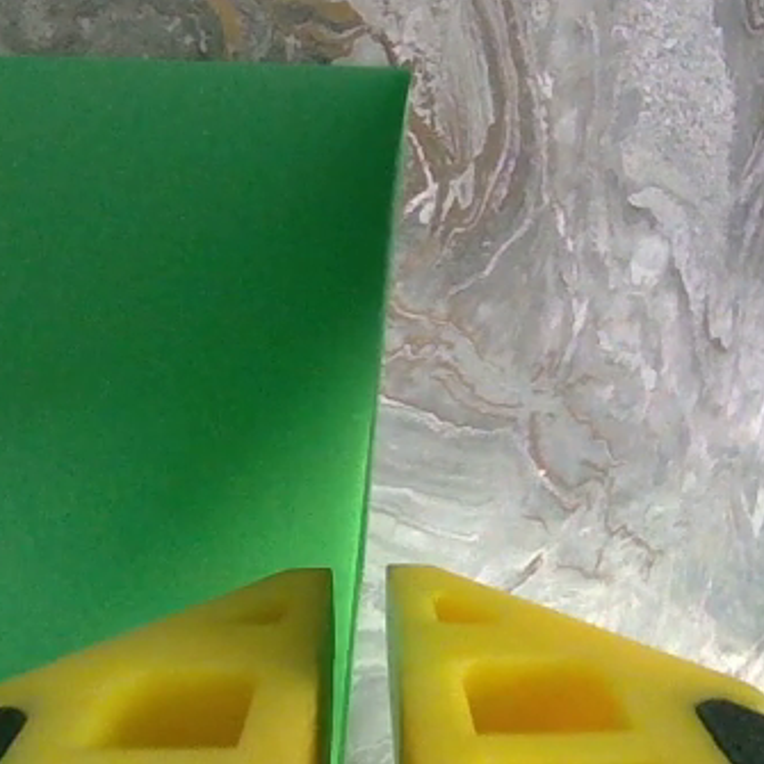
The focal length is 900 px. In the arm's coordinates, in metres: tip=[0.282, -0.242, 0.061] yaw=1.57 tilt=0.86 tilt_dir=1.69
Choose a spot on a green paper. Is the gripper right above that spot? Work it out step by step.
Green paper: pixel (69, 297)
Going straight down, the gripper lands at: (133, 478)
Gap right in the image ≈ -0.005 m
Gap up in the image ≈ 0.027 m
Image right, in the arm's axes = (cos(yaw), sin(yaw)) = (cos(1.57), sin(1.57)) = (0.001, 1.000)
Image up, in the arm's axes = (-sin(yaw), cos(yaw)) = (-1.000, 0.001)
Move = gap right × image right + gap up × image up = -0.005 × (0.001, 1.000) + 0.027 × (-1.000, 0.001) = (-0.027, -0.005) m
Target = tip + move = (0.282, -0.242) + (-0.027, -0.005) = (0.255, -0.247) m
Distance to move = √((-0.027)² + (-0.005)²) = 0.027 m
Lined up (within 0.02 m)? 0.027 ≥ 0.02, so no
